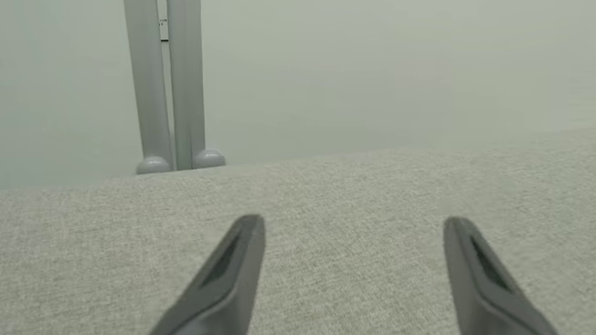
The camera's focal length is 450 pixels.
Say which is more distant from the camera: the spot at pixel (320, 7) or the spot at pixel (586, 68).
spot at pixel (586, 68)
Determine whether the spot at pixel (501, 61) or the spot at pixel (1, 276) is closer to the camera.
spot at pixel (1, 276)
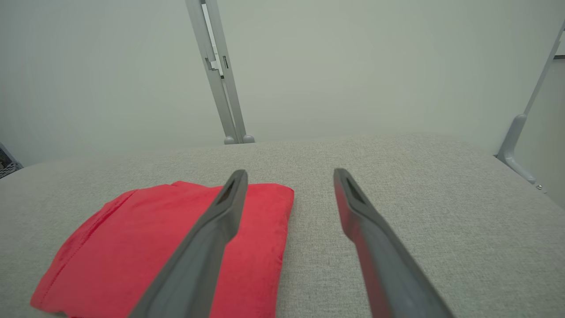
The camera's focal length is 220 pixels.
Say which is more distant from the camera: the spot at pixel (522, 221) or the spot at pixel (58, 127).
spot at pixel (58, 127)
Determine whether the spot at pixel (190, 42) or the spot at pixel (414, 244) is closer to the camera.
spot at pixel (414, 244)
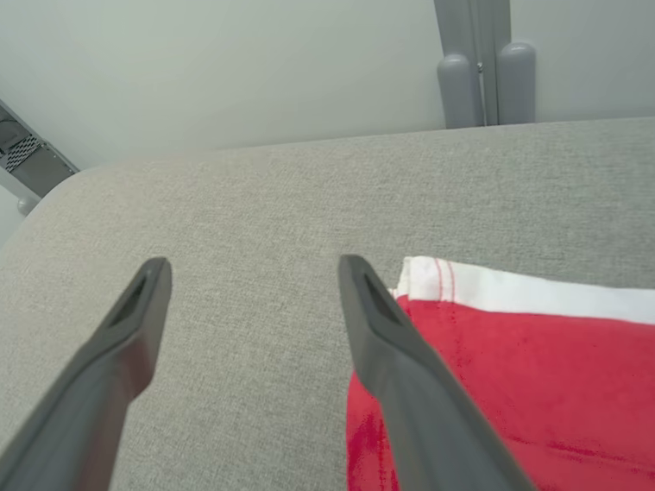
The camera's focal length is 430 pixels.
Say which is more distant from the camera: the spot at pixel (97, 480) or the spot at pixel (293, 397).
spot at pixel (293, 397)
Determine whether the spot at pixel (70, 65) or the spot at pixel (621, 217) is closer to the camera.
spot at pixel (621, 217)
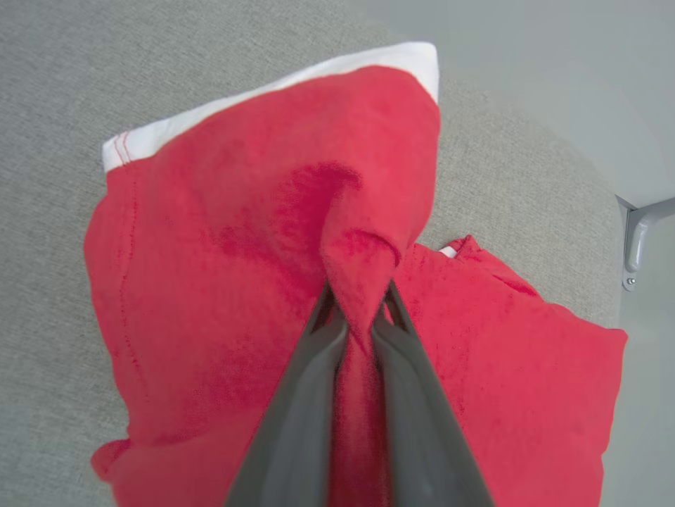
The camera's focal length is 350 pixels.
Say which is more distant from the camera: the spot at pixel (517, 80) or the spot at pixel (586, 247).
spot at pixel (517, 80)
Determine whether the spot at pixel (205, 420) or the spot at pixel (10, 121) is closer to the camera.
spot at pixel (205, 420)
